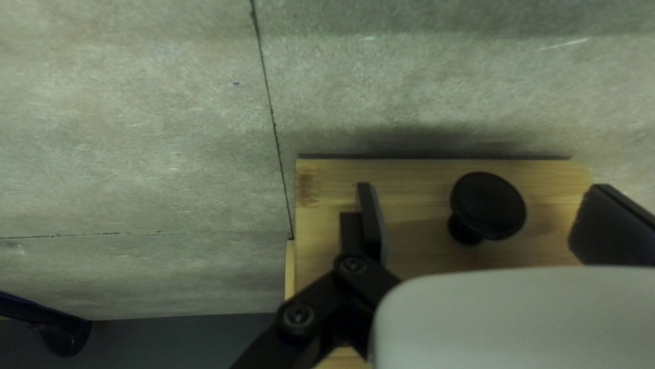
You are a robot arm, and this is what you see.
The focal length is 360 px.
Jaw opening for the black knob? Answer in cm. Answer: ~3.2 cm
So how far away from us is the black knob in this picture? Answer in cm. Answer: ~15.5 cm
